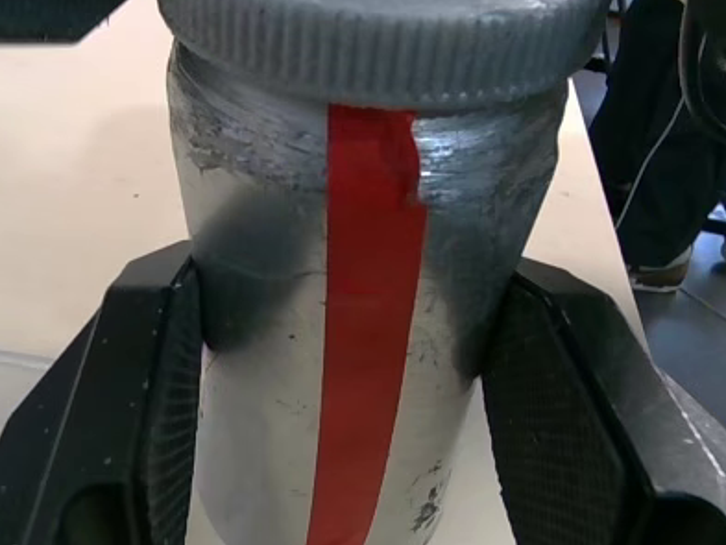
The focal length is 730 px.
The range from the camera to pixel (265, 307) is 77 mm.
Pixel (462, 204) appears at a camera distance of 69 mm.
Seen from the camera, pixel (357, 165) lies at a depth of 65 mm.
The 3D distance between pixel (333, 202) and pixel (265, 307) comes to 16 mm.
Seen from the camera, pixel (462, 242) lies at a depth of 71 mm.
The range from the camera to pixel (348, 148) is 64 mm.
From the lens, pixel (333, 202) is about 67 mm away.
